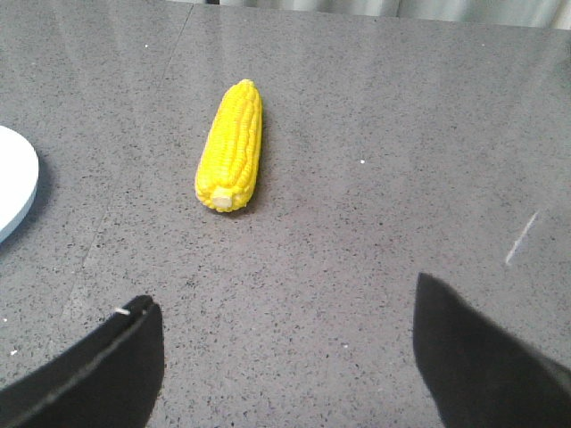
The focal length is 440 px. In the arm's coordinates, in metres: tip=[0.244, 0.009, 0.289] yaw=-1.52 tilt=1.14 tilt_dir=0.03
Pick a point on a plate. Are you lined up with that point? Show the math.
Plate: at (19, 158)
Spot straight below the gripper: below the image
Gap right in the image ≈ -0.236 m
Gap up in the image ≈ 0.250 m
Image right, in the arm's axes = (cos(yaw), sin(yaw)) = (cos(-1.52), sin(-1.52)) = (0.051, -0.999)
Image up, in the arm's axes = (-sin(yaw), cos(yaw)) = (0.999, 0.051)
Move = gap right · image right + gap up · image up = -0.236 · (0.051, -0.999) + 0.250 · (0.999, 0.051) = (0.238, 0.249) m
New position = tip + move = (0.244, 0.009) + (0.238, 0.249) = (0.482, 0.258) m
Length of the move = √(0.238² + 0.249²) = 0.344 m
Lined up (within 0.02 m)? 0.344 ≥ 0.02, so no
